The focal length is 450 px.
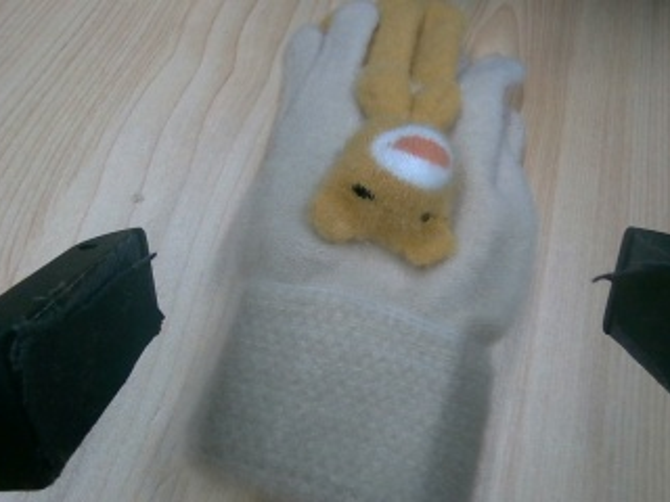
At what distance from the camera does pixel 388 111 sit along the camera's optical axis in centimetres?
13.9

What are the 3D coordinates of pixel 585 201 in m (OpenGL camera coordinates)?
(0.102, 0.020, -0.182)

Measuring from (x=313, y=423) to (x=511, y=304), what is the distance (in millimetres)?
65

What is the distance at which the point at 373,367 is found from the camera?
0.106m

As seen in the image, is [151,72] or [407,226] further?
[151,72]

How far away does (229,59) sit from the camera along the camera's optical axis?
20.0 cm

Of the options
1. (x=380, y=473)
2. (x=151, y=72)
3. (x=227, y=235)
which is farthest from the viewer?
(x=151, y=72)

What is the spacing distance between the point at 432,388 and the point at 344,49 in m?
0.124

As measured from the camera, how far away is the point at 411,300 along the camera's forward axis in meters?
0.115

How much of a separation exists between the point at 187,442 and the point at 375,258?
78 mm

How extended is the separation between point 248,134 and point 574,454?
0.533 ft

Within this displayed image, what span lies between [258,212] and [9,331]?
0.252ft

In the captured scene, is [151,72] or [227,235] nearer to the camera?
[227,235]

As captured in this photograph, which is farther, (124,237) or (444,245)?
(444,245)

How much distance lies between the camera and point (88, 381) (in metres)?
0.067

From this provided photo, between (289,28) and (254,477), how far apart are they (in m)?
0.190

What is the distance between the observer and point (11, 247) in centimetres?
15.5

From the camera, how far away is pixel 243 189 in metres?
0.172

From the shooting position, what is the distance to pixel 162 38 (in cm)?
20.3

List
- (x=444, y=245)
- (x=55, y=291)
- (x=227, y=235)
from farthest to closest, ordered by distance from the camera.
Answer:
(x=227, y=235) > (x=444, y=245) > (x=55, y=291)

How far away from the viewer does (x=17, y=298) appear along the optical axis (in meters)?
0.064

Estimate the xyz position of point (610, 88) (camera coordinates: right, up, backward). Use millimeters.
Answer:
(132, 78, -211)

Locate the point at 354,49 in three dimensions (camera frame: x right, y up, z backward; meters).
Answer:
(0.007, 0.074, -0.166)
